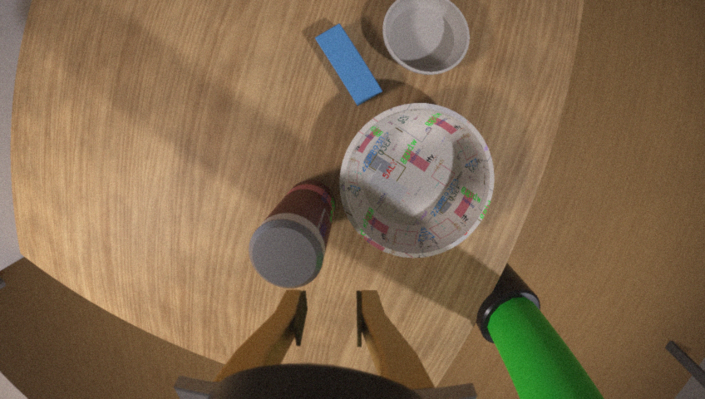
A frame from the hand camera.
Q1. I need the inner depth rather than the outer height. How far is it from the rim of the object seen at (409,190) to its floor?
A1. About 3.8 cm

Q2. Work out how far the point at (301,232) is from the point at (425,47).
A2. About 22.2 cm

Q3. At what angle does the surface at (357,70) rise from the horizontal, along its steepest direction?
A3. About 0°

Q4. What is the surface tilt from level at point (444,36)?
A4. About 0°

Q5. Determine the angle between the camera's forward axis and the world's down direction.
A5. About 16°

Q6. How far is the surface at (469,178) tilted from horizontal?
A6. About 57°

